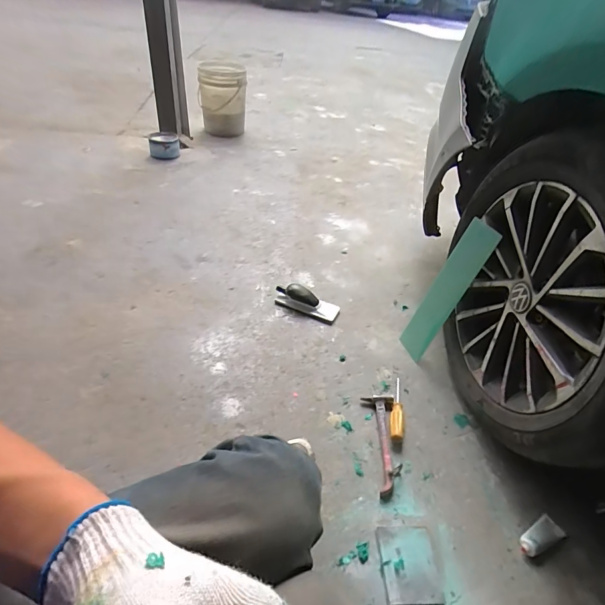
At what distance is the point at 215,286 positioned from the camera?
1.22 m

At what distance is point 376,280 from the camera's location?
4.313 feet

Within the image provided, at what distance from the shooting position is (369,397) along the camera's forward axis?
0.94 metres

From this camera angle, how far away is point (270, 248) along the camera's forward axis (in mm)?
1385

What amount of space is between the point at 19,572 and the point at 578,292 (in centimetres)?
74.9

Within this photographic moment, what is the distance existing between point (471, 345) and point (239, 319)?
0.62m

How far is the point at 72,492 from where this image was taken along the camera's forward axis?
0.21 m

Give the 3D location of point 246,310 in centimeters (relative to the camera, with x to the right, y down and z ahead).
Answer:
(-16.5, 2.5, 115.2)

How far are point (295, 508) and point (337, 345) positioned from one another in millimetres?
794

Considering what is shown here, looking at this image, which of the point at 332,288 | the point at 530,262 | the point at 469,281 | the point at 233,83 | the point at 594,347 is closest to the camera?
the point at 594,347

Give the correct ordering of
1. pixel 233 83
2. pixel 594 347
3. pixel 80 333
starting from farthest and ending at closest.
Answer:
pixel 233 83, pixel 80 333, pixel 594 347

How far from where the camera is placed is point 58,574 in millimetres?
179

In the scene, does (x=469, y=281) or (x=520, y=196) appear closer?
(x=520, y=196)

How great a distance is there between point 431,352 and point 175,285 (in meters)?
0.79

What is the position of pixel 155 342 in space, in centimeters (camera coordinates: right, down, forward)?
(-39.1, 10.7, 102.8)

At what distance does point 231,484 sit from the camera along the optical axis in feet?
0.97

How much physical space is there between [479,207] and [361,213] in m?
0.78

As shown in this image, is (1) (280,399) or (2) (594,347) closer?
(2) (594,347)

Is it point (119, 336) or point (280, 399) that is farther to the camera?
point (119, 336)

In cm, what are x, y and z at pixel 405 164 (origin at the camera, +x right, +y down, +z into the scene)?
(57.6, -76.9, 215.9)

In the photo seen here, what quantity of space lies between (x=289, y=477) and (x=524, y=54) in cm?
85.0

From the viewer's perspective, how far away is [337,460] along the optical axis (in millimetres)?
823

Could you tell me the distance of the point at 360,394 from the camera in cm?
95.4
